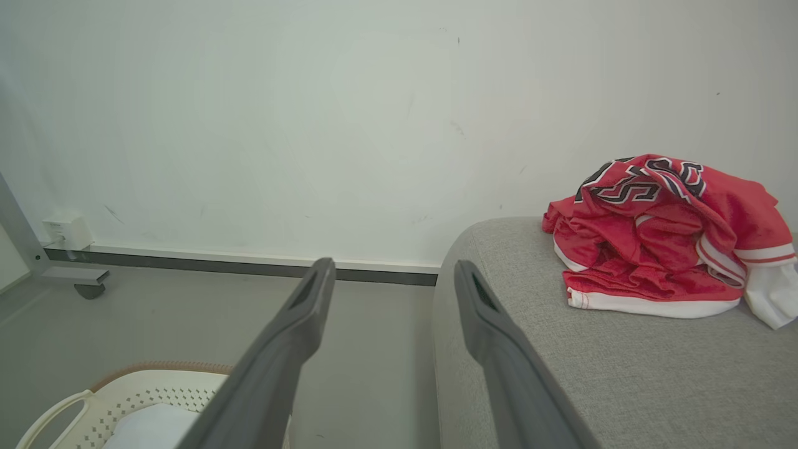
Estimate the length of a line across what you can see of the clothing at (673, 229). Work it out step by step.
Physical span ~ 14.2 cm
Edge pixels: (665, 316), (681, 160)
Span in the image = sqrt((681 - 665)**2 + (316 - 160)**2) = 157 px
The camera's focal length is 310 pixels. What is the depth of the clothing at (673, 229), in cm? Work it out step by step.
Depth = focal length * physical span / span in the image = 310 * 14.2 / 157 = 28.0 cm
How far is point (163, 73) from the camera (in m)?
0.618
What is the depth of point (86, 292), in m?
0.739
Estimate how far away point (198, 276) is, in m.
0.857
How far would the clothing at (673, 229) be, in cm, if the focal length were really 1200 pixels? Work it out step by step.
Depth = focal length * physical span / span in the image = 1200 * 14.2 / 157 = 108.5 cm
